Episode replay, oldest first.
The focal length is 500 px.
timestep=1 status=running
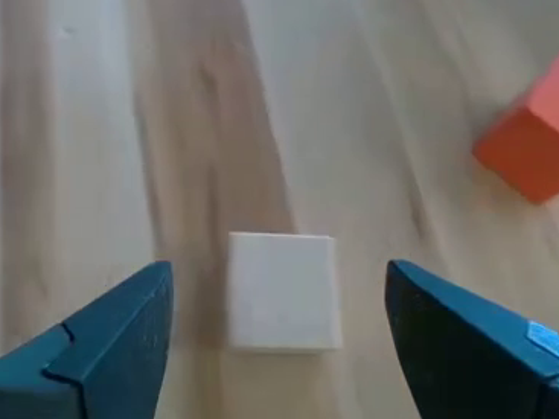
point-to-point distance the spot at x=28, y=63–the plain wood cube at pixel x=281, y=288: 113 millimetres
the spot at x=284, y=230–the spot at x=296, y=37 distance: 76 millimetres
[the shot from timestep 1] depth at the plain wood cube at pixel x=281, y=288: 134 millimetres
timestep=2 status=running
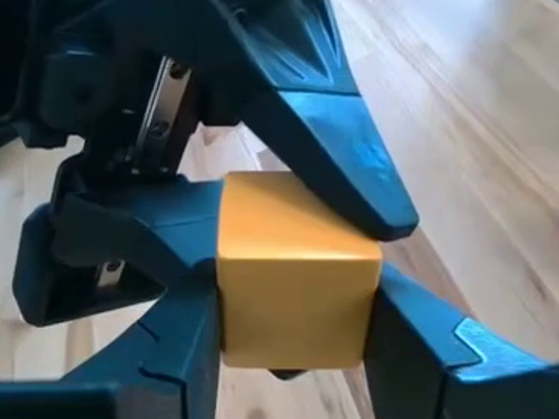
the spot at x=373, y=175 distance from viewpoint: 106 millimetres
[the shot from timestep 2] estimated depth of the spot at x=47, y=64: 129 millimetres
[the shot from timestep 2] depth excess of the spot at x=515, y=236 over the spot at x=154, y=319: 250 millimetres
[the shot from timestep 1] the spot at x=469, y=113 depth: 182 millimetres
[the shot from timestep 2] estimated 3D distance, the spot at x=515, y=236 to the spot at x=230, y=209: 276 millimetres
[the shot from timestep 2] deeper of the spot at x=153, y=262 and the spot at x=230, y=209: The spot at x=153, y=262
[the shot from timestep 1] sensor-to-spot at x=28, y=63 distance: 159 millimetres
